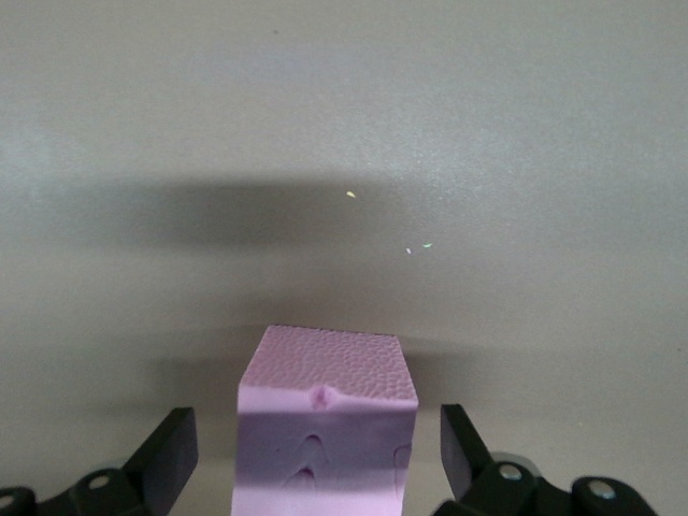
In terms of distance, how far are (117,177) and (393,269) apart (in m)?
0.130

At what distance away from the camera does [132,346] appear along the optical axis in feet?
0.643

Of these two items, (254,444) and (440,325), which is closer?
(254,444)

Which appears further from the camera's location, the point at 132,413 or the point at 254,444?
the point at 132,413

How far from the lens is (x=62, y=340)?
7.69 inches

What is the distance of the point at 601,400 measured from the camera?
0.664 ft

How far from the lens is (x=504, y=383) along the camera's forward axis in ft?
0.658

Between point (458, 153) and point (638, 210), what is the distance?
8.7 cm

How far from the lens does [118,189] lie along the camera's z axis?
184 millimetres

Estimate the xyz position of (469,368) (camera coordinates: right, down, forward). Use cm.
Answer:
(5.9, 5.2, 19.9)

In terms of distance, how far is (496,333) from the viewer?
0.196 m

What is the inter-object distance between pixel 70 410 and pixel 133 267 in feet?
0.263

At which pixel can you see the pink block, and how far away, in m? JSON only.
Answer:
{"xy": [325, 425], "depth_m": 0.141}

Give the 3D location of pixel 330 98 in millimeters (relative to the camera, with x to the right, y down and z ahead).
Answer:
(-7, -69, 178)

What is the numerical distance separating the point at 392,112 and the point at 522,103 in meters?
0.057

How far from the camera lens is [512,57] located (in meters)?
0.176

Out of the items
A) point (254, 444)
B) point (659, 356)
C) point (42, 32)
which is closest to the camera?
point (254, 444)

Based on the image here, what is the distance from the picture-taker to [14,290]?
0.627 ft
